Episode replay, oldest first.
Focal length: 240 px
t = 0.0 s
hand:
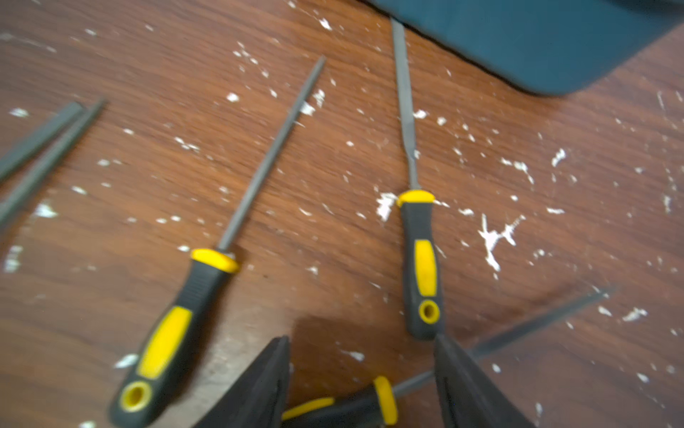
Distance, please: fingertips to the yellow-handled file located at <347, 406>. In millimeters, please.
20 millimeters
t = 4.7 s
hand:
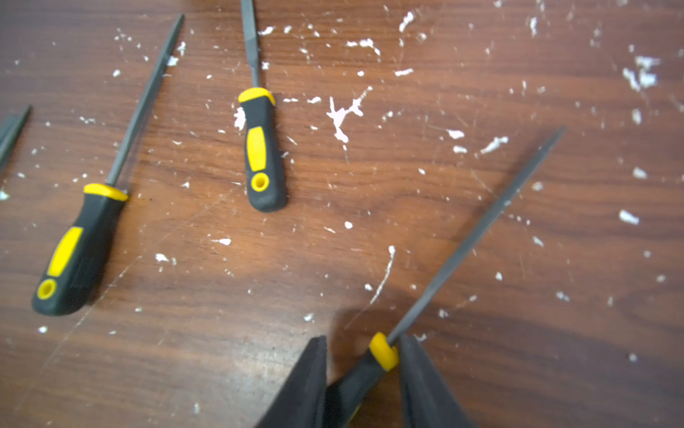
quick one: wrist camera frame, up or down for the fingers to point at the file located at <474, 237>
up
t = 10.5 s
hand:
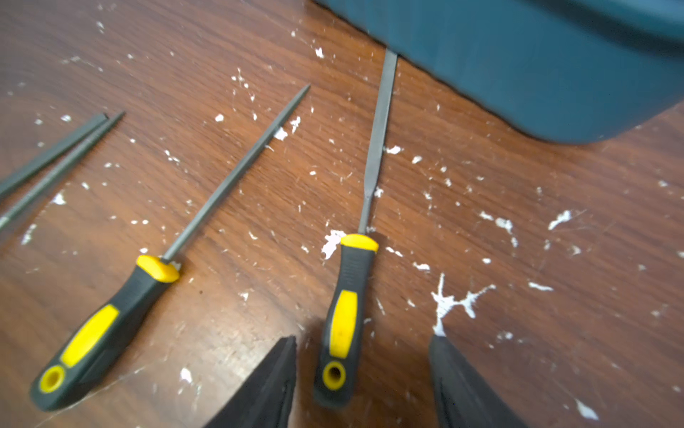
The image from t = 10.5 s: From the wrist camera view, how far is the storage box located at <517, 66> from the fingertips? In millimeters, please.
130 millimeters
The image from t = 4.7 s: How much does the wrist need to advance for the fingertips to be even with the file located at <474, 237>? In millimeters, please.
32 millimeters
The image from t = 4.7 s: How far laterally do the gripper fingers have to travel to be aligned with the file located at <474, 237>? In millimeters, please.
right by 57 millimeters
